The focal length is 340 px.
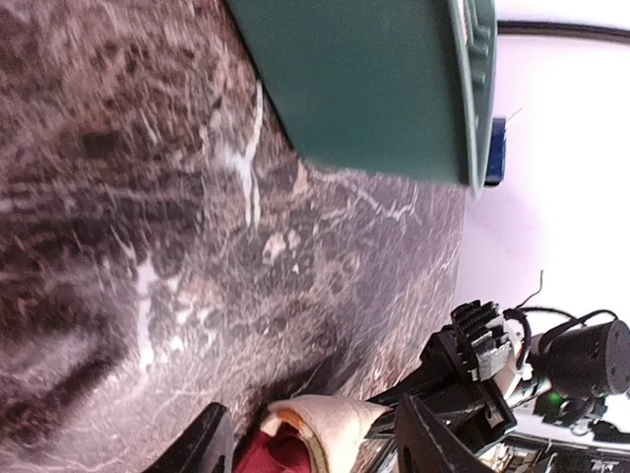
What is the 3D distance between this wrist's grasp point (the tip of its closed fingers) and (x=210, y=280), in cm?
6.5

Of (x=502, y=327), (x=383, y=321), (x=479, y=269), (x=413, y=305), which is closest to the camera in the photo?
(x=502, y=327)

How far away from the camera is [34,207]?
0.228 ft

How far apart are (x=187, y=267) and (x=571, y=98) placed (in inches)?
32.26

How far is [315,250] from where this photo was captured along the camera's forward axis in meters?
0.187

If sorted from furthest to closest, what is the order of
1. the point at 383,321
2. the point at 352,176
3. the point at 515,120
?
1. the point at 515,120
2. the point at 383,321
3. the point at 352,176

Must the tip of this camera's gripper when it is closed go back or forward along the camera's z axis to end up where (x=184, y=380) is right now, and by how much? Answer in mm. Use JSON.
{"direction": "forward", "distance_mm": 28}

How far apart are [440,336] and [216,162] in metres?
0.213

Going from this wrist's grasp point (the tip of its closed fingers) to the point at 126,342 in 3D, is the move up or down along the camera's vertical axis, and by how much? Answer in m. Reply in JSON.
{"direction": "up", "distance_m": 0.019}

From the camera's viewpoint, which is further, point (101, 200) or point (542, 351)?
point (542, 351)

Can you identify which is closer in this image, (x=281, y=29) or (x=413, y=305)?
(x=281, y=29)

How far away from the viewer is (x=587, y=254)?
1.875ft

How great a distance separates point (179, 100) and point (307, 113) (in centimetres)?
5.3

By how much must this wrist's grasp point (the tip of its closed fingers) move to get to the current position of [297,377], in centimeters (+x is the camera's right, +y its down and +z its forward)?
(-0.8, 2.9, 9.8)

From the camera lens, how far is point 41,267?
0.073m

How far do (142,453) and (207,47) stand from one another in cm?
15.7

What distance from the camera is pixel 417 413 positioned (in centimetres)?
7.6

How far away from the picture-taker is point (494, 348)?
154mm

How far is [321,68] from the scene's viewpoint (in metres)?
0.110

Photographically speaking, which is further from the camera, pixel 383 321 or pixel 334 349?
pixel 383 321

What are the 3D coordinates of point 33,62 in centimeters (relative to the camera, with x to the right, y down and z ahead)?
(-7.2, -4.6, 6.0)

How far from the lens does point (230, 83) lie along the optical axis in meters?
0.120

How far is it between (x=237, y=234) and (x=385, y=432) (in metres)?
0.176

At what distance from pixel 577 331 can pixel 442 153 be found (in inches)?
8.35

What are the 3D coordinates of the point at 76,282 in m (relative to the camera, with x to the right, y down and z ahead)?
(-0.067, 0.013, 0.082)

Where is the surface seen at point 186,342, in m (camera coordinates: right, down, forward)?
(-0.046, 0.040, 0.120)

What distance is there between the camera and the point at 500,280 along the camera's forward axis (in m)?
0.694
